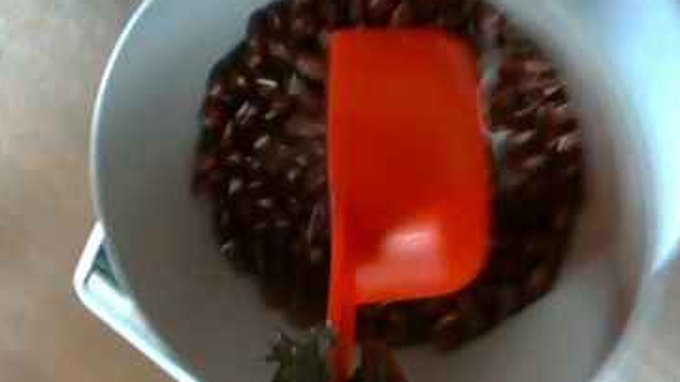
1. I want to know how far the surface at <513, 315> is from the camera. (in cm) Round it. Number only.
15
2. At what distance from the camera does the surface at <547, 93> appear, in cm? Round it. Number only.
14
3. Which lies at a shorter distance from the camera: the surface at <44, 17> or the surface at <486, 313>?
surface at <486, 313>
4. Is the surface at <198, 31> nearer the camera than the surface at <104, 271> is?
yes
5. How far away does the surface at <449, 311> sit from the point where this was shot, in cm? Round it. Number only.
16
